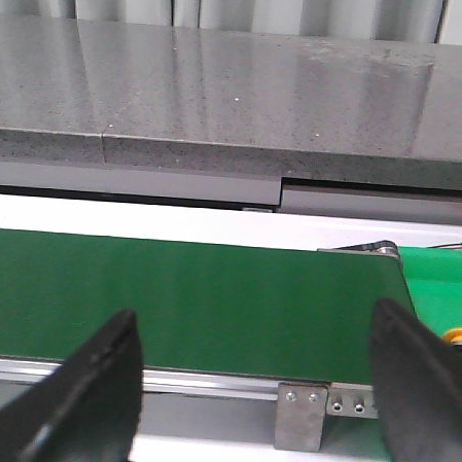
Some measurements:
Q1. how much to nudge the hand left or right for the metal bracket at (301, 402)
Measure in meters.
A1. right: 0.032 m

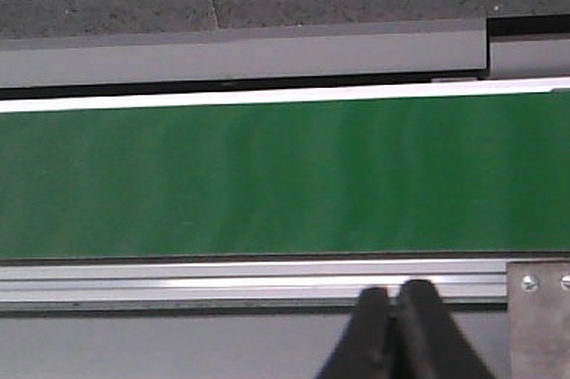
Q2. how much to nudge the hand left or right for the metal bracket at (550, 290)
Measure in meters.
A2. right: 0.062 m

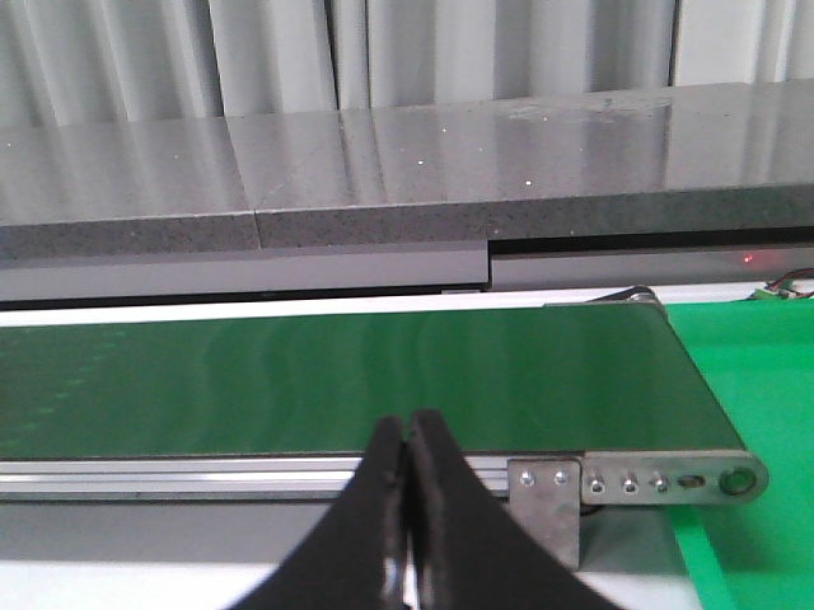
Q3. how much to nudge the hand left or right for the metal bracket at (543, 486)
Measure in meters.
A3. right: 0.063 m

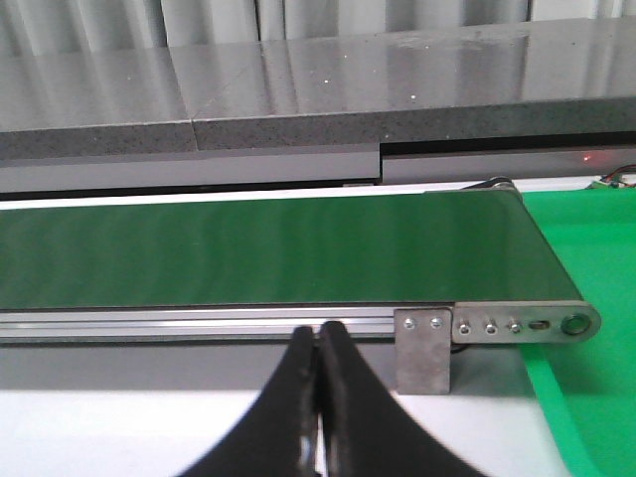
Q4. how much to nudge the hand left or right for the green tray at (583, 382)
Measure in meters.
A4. right: 0.170 m

